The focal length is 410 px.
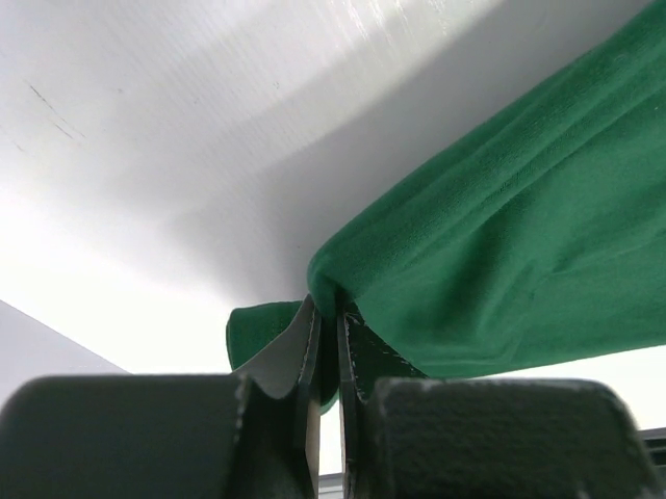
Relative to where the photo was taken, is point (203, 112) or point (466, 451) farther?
point (203, 112)

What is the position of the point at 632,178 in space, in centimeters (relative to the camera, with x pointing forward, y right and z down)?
(13.1, 10.3, -2.6)

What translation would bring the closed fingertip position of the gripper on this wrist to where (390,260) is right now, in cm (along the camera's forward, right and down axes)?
(-0.5, 2.6, -1.6)

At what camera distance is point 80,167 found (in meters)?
0.17

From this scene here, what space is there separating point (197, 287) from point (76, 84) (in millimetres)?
108

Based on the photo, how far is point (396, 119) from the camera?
0.460ft

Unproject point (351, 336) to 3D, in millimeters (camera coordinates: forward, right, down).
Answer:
(101, 7, 20)

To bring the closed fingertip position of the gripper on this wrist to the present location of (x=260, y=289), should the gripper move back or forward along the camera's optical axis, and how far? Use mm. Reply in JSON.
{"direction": "forward", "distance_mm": 64}

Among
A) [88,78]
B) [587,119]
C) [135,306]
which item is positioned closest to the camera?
[587,119]

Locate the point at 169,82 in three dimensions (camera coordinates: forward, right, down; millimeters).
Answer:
(137, -51, -58)

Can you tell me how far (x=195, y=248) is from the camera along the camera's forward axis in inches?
7.69

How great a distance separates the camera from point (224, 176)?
16.3 centimetres

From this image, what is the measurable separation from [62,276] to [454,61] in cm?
21.3

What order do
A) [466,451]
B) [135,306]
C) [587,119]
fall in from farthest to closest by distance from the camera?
[135,306]
[587,119]
[466,451]

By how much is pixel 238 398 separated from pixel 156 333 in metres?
0.24

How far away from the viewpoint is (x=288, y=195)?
6.63 inches

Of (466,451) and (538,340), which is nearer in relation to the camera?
(466,451)

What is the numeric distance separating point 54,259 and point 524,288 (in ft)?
0.73

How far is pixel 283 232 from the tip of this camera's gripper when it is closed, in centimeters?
4.6

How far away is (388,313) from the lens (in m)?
0.18

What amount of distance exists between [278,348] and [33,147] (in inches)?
5.38

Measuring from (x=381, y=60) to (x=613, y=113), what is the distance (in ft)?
0.23

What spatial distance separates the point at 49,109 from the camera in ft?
0.48

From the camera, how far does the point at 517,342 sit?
207mm

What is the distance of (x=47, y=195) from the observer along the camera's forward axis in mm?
178

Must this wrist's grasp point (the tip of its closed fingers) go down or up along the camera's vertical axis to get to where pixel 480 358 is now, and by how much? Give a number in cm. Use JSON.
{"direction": "down", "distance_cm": 3.6}

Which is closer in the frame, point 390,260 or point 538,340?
point 390,260
